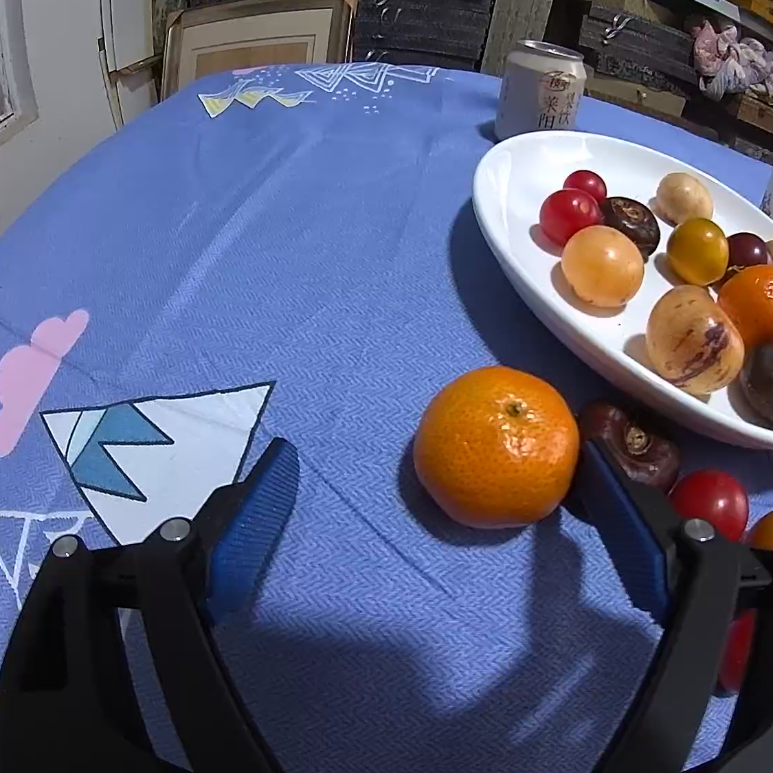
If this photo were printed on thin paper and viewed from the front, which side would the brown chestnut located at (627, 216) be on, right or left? right
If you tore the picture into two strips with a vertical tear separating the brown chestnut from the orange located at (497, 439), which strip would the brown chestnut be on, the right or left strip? right
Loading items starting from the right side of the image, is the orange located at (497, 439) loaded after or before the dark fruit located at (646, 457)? after
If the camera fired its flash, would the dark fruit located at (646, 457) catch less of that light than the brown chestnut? no
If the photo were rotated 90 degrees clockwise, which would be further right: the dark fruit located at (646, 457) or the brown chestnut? the brown chestnut
